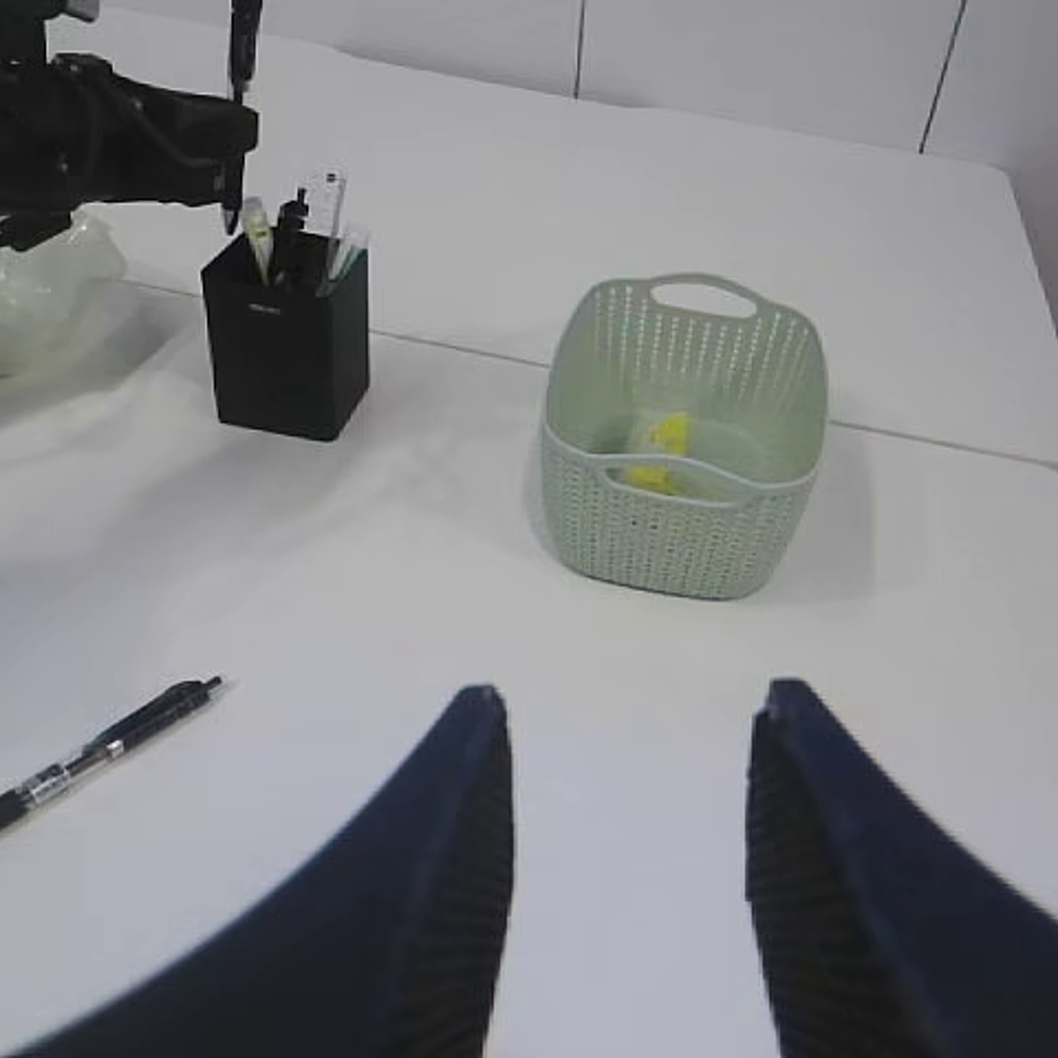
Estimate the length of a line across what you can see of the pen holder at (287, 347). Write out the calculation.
Physical size ≈ 9.2 cm
Opposite edges: (211, 339), (367, 336)
Apparent size = √((367 − 211)² + (339 − 336)²) = 156 px
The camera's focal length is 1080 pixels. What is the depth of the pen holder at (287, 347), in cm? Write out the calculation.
Distance = focal length × physical size / apparent size = 1080 × 9.2 / 156 = 63.7 cm
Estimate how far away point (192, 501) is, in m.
0.614
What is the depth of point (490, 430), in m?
0.704
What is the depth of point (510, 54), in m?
1.224
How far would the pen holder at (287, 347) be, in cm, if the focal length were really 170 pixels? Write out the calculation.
Distance = focal length × physical size / apparent size = 170 × 9.2 / 156 = 10.0 cm
